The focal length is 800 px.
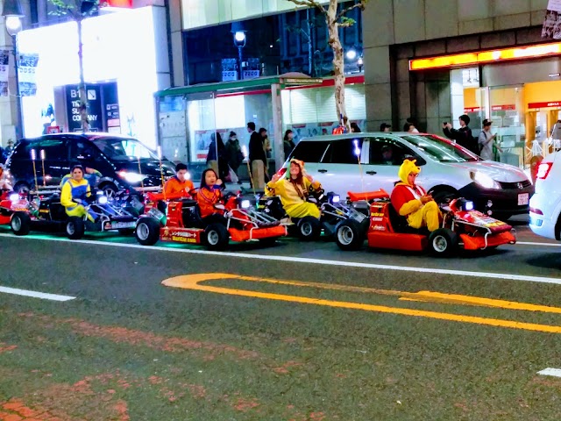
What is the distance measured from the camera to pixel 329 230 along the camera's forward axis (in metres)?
13.2

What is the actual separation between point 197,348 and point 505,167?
29.8ft

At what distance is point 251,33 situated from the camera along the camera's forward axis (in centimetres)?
2545

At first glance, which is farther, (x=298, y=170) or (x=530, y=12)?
(x=530, y=12)

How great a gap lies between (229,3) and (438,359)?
2131cm

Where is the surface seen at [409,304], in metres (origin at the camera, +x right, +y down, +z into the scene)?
(1.30, 0.95, 8.05)

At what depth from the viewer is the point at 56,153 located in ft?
68.5

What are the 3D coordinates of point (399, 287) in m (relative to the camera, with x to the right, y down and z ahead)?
(1.34, 0.86, 8.99)

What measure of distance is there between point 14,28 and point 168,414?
29.7 meters

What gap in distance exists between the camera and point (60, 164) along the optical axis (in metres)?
20.7

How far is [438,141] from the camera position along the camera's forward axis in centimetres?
1509

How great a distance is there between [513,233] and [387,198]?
1.96 m

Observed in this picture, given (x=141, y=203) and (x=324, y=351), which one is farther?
(x=141, y=203)

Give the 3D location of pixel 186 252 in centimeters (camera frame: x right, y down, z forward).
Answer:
(-149, 66, 1258)

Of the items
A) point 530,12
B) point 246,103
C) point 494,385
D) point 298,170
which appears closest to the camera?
point 494,385

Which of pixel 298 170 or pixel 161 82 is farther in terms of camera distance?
pixel 161 82

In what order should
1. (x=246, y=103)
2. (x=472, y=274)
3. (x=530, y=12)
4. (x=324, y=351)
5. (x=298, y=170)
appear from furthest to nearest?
(x=246, y=103) → (x=530, y=12) → (x=298, y=170) → (x=472, y=274) → (x=324, y=351)

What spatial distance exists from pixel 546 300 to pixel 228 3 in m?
19.8

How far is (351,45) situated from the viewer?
2306 centimetres

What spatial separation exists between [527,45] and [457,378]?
15.7 meters

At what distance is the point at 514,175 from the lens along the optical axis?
45.5 feet

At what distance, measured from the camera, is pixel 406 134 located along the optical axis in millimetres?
14977

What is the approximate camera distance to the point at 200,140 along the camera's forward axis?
24.6m
